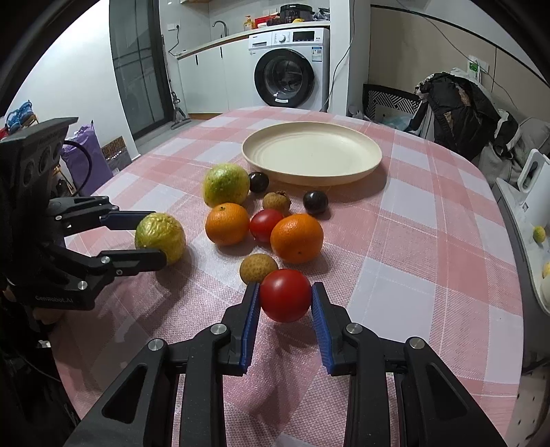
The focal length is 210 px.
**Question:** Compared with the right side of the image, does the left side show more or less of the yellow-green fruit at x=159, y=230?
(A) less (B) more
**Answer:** B

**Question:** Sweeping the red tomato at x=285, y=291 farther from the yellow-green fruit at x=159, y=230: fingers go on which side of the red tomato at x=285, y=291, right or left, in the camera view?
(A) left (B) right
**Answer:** A

